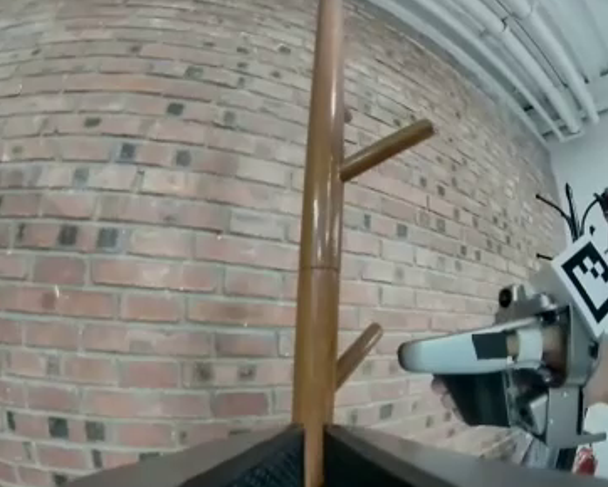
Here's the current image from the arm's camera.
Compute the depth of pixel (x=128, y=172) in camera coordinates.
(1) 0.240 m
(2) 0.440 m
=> (2)
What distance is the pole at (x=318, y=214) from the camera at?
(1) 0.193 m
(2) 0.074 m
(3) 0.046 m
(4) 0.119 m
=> (1)
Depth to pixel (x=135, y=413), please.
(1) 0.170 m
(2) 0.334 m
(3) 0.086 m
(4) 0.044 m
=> (2)
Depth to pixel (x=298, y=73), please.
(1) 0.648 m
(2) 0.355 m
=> (1)
